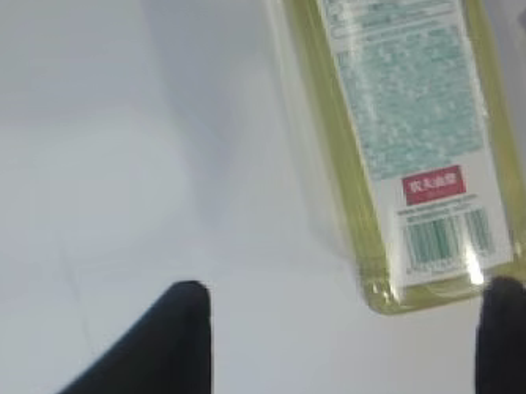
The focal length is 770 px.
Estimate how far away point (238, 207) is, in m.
0.293
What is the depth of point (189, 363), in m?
0.102
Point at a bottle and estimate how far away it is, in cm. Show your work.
Position in the image: (391, 32)
Opposite edges: (299, 55), (482, 7)
Apparent size = √((482 − 299)² + (55 − 7)²) = 189 px
Actual size ≈ 5.9 cm
Depth = focal length × actual size / apparent size = 770 × 5.9 / 189 = 24.0 cm
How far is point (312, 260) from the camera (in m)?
0.295
